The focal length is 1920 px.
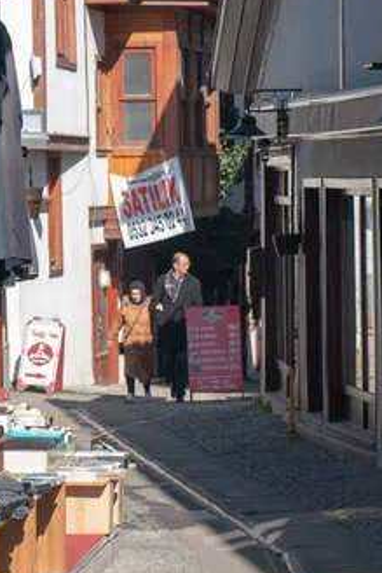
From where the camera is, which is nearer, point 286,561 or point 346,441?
point 286,561

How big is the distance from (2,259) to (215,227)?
26.6m

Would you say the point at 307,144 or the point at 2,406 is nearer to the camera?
the point at 2,406

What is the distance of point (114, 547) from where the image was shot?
12.0m

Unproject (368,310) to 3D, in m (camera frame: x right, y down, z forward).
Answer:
(1.67, 0.22, 17.95)

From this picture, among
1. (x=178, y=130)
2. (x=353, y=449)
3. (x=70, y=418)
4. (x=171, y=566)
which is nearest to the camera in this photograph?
(x=171, y=566)

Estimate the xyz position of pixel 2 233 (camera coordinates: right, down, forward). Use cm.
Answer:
(-146, -41, 1484)

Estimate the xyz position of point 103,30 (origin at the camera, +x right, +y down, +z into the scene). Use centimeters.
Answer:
(-159, -465, 3491)

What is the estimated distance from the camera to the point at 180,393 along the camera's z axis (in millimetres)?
25714

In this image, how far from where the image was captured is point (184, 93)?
36.9 meters

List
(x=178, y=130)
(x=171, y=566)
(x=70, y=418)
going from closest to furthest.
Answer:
(x=171, y=566) < (x=70, y=418) < (x=178, y=130)

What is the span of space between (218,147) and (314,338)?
2090 centimetres

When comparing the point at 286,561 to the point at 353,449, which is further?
the point at 353,449

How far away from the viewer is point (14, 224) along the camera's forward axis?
15.2 m

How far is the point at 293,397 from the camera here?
67.8 ft

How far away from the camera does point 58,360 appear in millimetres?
28909

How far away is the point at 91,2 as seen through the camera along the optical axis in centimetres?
3344

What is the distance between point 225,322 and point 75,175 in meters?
8.26

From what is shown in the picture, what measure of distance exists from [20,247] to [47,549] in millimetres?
4861

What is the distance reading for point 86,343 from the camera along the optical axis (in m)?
32.8

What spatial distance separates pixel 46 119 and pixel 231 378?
6154mm

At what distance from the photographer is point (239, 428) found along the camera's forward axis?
20971 mm

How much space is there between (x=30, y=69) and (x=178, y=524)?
15.6 metres
